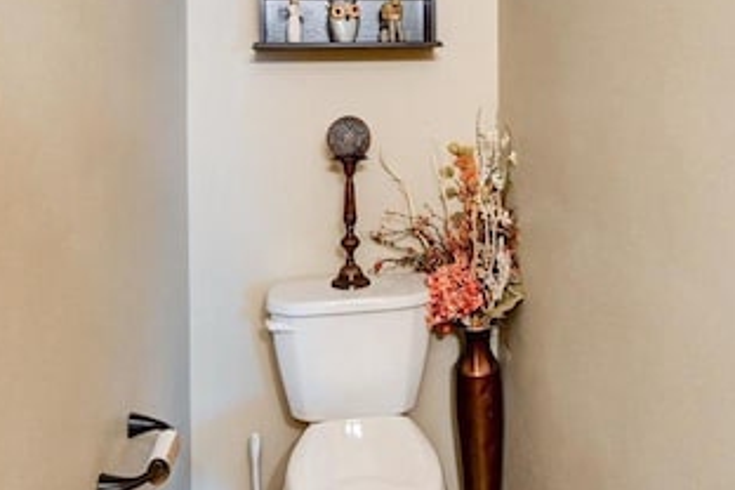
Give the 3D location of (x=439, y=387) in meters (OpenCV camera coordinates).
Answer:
(0.24, 0.46, 2.14)

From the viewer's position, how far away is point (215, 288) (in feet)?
6.74

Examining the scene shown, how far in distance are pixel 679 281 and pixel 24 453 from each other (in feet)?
3.09

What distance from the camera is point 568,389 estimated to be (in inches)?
59.3

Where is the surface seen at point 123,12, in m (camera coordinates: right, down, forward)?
(-0.46, -0.45, 1.33)

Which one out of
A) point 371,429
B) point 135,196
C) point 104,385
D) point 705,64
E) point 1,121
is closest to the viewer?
point 1,121

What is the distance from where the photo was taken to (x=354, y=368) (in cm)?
184

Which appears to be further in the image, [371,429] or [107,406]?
[371,429]

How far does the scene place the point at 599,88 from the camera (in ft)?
4.29

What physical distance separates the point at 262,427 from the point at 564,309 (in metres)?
1.05

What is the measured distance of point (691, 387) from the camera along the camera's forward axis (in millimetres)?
998

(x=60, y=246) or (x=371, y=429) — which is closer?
(x=60, y=246)

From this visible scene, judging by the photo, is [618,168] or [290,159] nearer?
[618,168]

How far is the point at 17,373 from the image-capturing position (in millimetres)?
825

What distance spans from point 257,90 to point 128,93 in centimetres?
69

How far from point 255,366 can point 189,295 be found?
29 centimetres

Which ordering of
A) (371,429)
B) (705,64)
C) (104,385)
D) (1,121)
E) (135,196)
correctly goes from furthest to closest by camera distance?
1. (371,429)
2. (135,196)
3. (104,385)
4. (705,64)
5. (1,121)

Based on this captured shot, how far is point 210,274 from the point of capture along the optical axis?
2.05m

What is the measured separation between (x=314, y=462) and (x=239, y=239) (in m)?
0.73

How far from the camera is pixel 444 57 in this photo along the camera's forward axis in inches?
80.7

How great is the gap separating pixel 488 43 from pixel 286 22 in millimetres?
620

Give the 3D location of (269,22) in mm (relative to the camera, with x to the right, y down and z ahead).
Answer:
(-280, -655, 1997)

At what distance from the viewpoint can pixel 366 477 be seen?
64.9 inches
